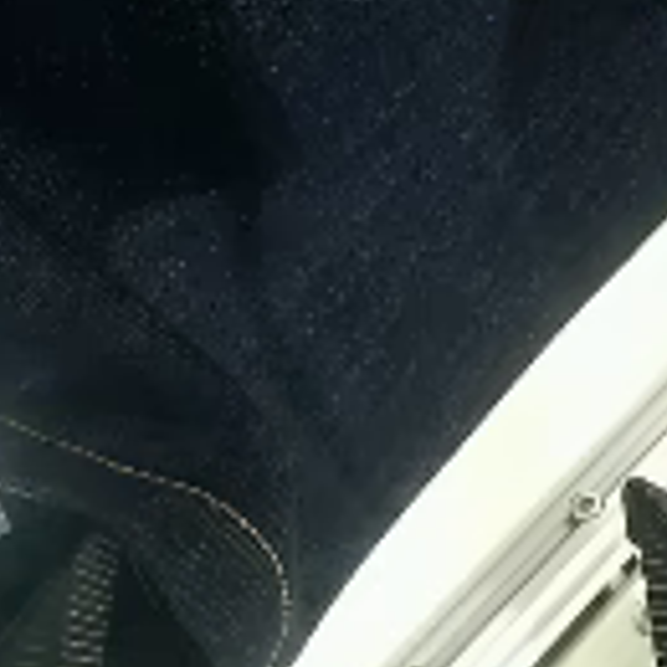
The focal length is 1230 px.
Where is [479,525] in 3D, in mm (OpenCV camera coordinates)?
(40, 52, 334)

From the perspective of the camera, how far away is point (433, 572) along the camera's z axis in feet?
1.079

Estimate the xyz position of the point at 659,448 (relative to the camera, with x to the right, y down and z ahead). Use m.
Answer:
(0.097, 0.034, 0.367)

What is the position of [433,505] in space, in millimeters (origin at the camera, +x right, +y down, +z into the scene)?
(26, 45, 321)

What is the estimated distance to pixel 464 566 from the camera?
1.099 ft

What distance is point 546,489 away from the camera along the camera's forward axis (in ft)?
1.134

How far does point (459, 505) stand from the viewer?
12.87 inches

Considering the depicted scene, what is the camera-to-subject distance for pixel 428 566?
0.327 meters

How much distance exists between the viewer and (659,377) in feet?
1.180

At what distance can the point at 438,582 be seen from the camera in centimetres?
33.1

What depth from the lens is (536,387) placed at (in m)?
0.331

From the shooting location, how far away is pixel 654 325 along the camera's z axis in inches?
13.88
